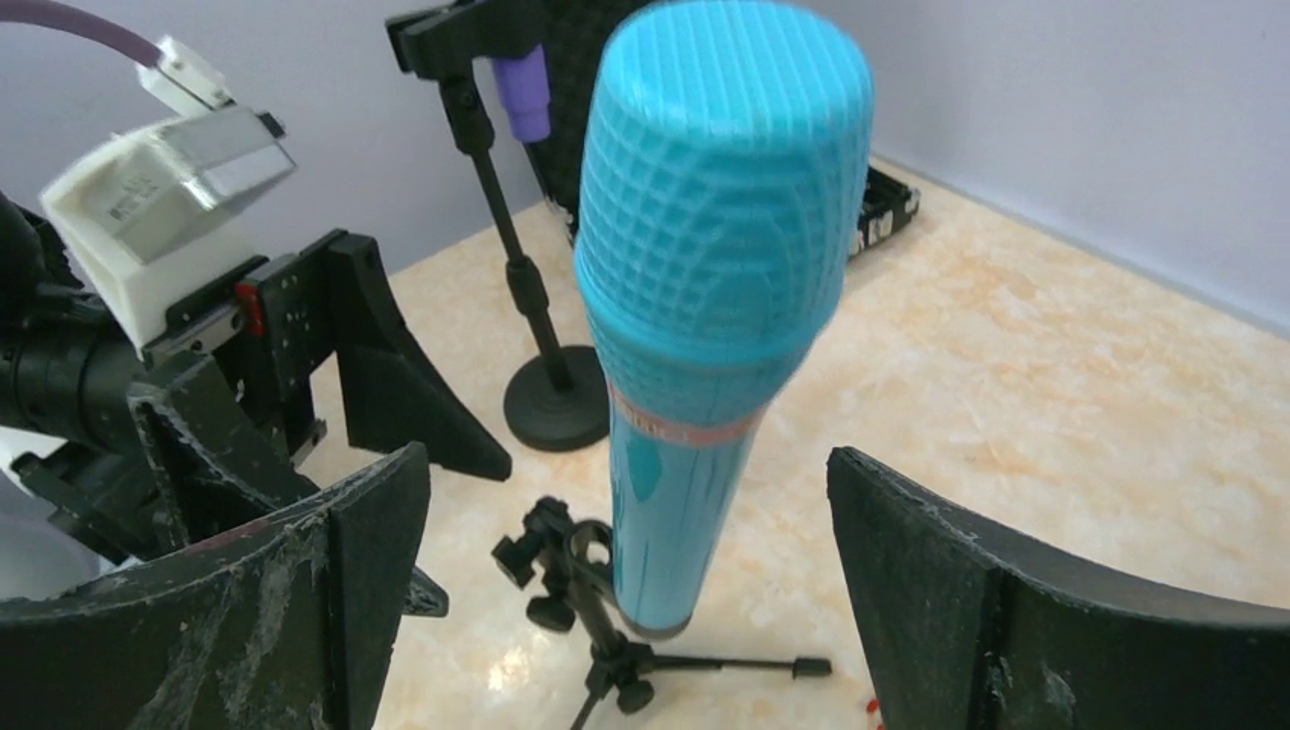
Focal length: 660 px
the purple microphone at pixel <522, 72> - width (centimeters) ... 2.9
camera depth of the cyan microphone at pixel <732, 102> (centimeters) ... 7.5
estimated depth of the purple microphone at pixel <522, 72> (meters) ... 0.374
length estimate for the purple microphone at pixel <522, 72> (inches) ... 1.9
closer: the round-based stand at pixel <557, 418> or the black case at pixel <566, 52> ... round-based stand
